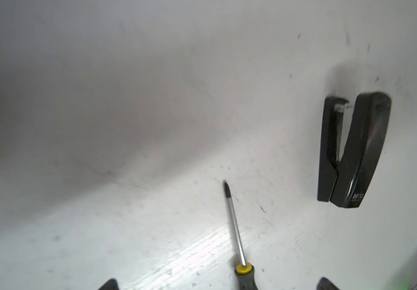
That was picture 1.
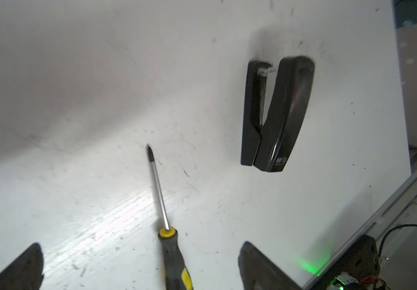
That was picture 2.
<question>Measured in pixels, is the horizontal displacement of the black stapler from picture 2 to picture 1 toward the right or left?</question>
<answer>right</answer>
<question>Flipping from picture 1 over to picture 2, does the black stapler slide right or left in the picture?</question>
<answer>left</answer>
